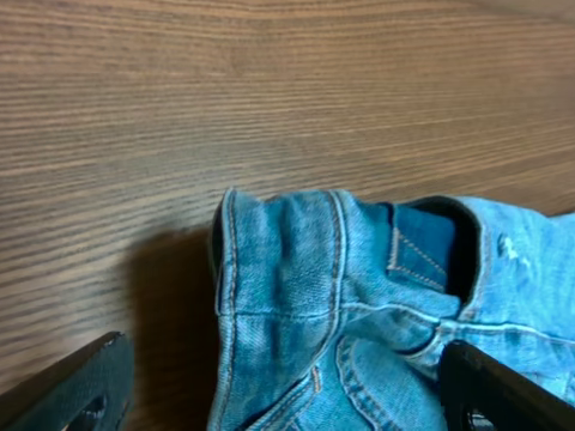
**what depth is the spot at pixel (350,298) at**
14.5 cm.

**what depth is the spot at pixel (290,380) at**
14.2 cm.

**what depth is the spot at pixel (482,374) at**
7.6 cm.

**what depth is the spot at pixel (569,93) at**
42.4 cm.

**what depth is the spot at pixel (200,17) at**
21.7 cm.

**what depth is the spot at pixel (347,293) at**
14.4 cm.

